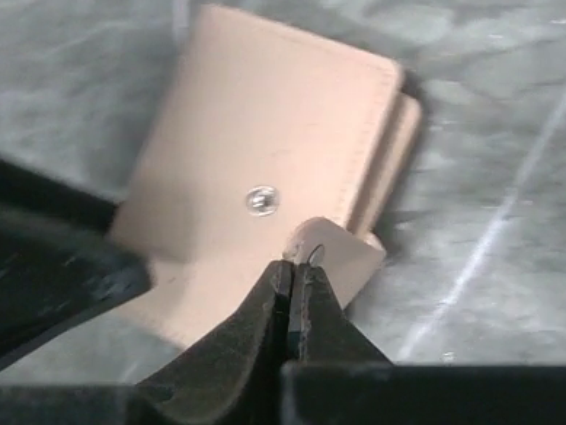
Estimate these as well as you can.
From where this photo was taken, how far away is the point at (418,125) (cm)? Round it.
~19cm.
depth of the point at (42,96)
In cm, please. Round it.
~27cm.
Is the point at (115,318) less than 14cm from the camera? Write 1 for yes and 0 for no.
0
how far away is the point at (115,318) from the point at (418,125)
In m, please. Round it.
~0.16m.
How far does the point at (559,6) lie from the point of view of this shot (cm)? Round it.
~16cm.
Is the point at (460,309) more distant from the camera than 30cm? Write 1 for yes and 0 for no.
0
